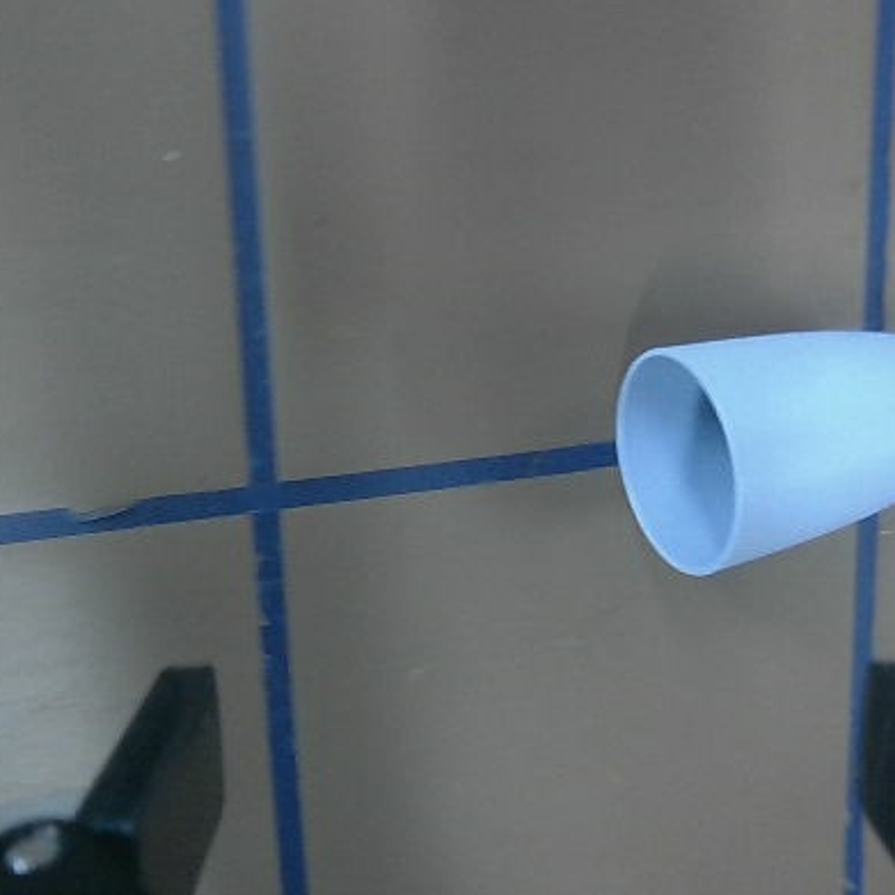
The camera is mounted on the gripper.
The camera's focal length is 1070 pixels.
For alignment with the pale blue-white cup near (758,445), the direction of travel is right.
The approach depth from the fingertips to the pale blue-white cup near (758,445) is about 18 centimetres.
